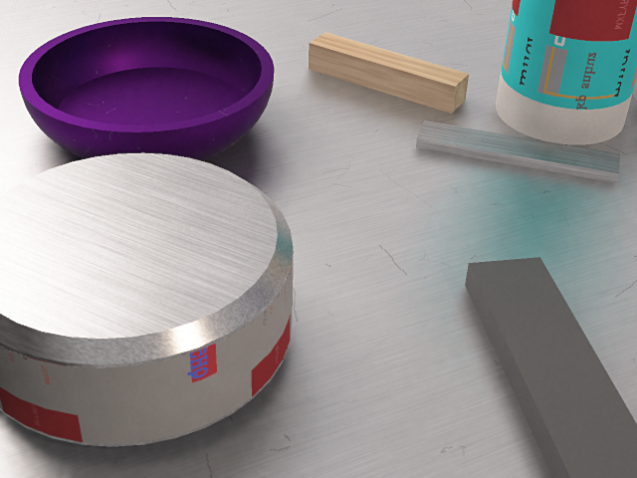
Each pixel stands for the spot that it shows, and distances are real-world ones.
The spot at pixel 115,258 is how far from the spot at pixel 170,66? 6 inches
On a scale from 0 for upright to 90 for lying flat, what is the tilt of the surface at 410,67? 89 degrees
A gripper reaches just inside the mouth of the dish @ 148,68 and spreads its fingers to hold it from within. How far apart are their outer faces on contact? 3 inches
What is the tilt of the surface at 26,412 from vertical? 0 degrees
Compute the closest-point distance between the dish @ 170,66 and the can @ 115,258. 1 inch
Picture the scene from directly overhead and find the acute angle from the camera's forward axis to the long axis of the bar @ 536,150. 75 degrees
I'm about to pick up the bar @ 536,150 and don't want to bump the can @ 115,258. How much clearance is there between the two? 4 inches
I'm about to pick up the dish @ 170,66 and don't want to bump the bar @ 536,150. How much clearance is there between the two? 2 inches
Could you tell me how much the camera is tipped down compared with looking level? 37 degrees
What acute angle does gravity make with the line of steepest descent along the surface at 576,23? 0 degrees
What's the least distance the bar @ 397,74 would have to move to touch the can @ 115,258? 5 inches
